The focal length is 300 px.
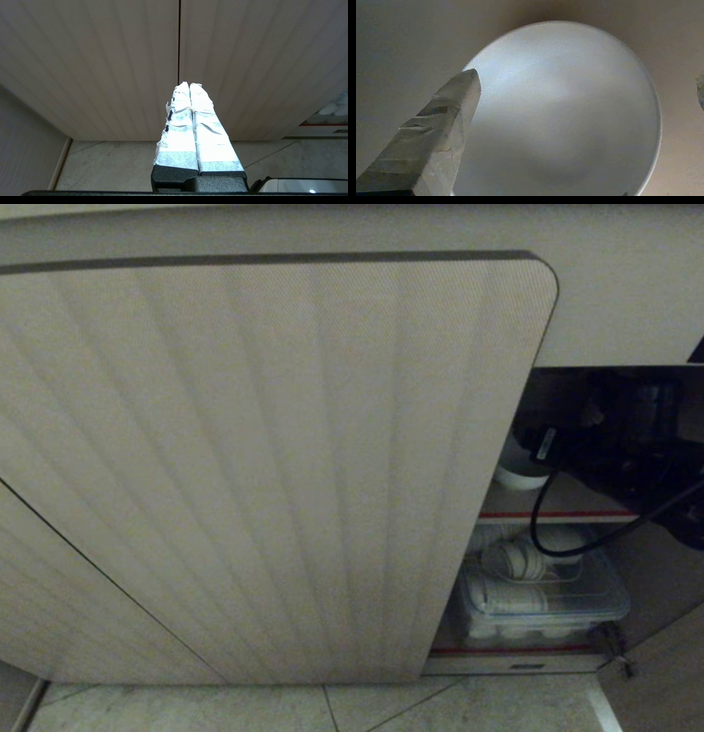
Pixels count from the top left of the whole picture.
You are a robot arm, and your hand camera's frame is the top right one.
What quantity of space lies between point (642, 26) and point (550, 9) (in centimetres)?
8.1

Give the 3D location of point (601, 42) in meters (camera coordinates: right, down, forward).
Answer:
(0.042, -0.033, 0.172)

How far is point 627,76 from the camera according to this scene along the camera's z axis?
0.544ft

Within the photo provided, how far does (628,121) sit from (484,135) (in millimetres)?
90

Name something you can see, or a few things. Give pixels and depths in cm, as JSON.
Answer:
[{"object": "brown shelf", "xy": [691, 182], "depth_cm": 17.8}, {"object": "dish", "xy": [557, 133], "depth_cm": 20.2}]

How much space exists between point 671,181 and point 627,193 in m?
0.065

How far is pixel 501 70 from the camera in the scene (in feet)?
0.668

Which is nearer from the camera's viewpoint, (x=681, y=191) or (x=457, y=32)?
(x=681, y=191)

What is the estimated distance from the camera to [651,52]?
21.9 cm

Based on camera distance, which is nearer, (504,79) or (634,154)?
(634,154)

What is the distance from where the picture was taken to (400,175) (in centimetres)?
8.3

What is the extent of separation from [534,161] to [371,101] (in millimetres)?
175

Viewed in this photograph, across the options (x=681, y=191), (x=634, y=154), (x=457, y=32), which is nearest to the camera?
(x=634, y=154)

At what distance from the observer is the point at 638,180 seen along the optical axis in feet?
0.440

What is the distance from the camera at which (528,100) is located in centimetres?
21.1

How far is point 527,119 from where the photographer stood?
0.207 m

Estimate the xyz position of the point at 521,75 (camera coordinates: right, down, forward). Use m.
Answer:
(-0.005, -0.015, 0.209)

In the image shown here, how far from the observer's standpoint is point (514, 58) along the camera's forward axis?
20.1cm
